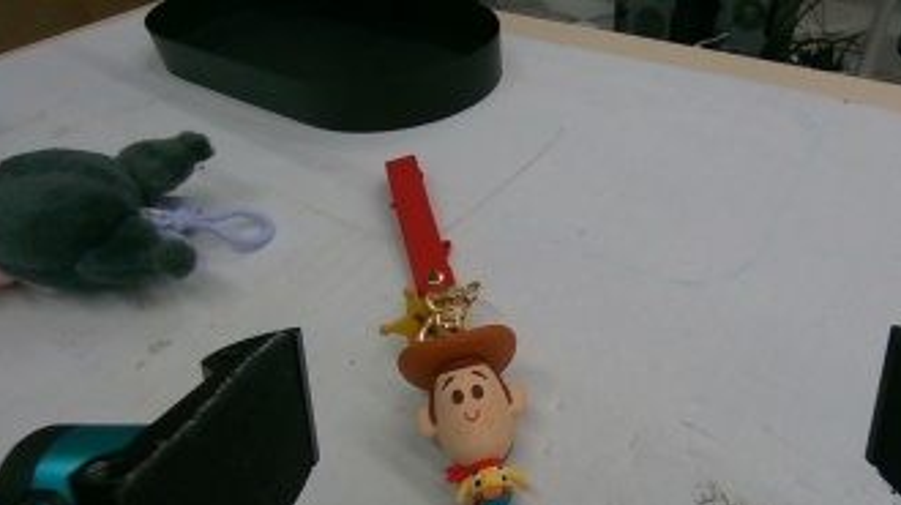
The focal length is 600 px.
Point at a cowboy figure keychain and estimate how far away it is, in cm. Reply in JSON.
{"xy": [457, 358], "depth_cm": 19.0}
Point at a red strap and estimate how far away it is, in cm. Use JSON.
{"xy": [427, 252], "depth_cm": 25.7}
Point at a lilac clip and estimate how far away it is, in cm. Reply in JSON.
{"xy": [178, 217], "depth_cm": 27.1}
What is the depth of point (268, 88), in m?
0.37
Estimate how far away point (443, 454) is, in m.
0.19
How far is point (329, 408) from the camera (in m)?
0.21
